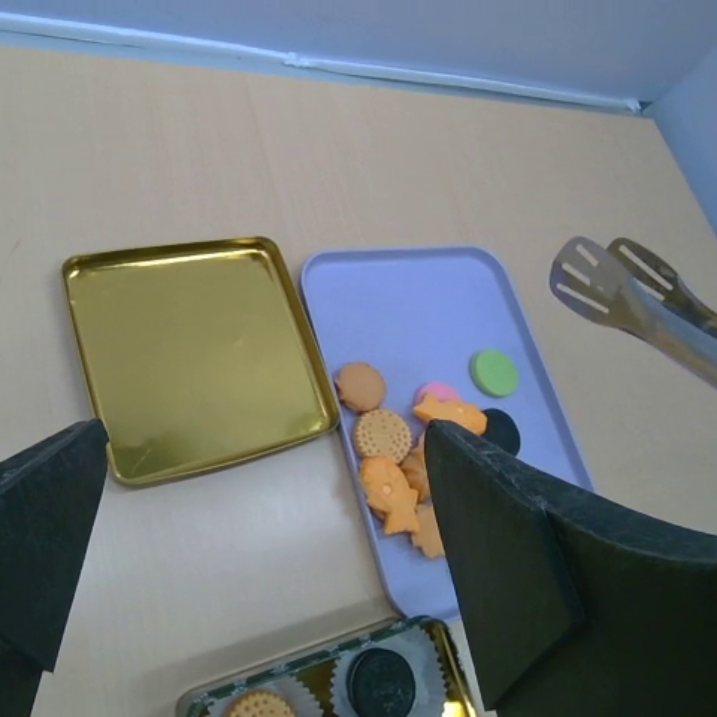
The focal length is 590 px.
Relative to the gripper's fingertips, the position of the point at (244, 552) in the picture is lower.
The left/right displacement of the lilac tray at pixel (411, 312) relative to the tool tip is 12 cm right.
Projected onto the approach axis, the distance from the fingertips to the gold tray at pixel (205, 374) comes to 19 cm.
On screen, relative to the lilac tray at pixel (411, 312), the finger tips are lower.
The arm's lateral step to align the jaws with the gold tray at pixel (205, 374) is 5 cm left.
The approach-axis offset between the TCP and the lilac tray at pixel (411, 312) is 28 cm.
